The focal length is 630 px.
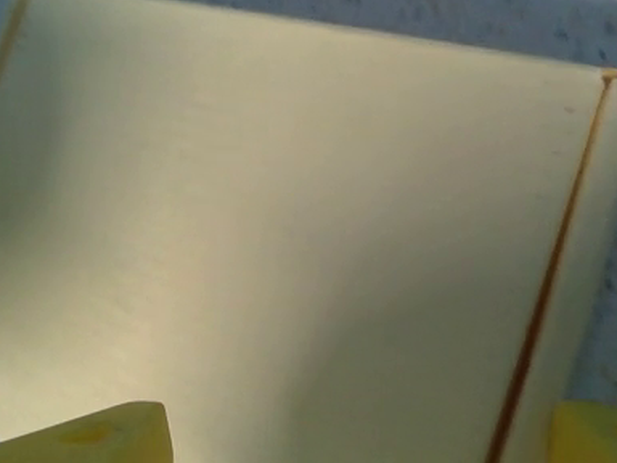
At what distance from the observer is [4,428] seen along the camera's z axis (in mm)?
144

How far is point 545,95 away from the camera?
10.0 cm

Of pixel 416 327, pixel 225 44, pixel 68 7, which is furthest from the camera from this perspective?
pixel 68 7

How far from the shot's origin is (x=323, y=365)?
0.111 m

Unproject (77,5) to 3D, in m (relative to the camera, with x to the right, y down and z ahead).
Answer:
(-0.055, -0.054, 0.151)

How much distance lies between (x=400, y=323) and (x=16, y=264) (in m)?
0.093

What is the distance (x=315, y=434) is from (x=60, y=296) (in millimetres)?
67

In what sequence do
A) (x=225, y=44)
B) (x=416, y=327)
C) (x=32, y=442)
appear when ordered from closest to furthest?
(x=32, y=442), (x=416, y=327), (x=225, y=44)

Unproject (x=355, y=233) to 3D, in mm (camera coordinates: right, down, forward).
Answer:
(8, 0, 111)

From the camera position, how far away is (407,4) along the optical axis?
0.515 feet

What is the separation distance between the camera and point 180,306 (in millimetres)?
126

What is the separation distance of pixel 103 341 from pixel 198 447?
3.1 cm

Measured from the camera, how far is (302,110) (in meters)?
0.120

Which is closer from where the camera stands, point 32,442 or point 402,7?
point 32,442

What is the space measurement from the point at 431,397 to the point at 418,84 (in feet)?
0.176

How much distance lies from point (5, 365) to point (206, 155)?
0.223ft

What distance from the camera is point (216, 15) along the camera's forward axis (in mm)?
132

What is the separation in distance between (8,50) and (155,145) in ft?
0.187

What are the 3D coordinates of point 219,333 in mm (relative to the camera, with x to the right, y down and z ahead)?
(-17, 19, 121)

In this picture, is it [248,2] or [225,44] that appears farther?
[248,2]

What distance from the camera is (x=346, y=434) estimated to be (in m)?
0.108

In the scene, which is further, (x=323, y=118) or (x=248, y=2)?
(x=248, y=2)

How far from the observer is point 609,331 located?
0.413 ft
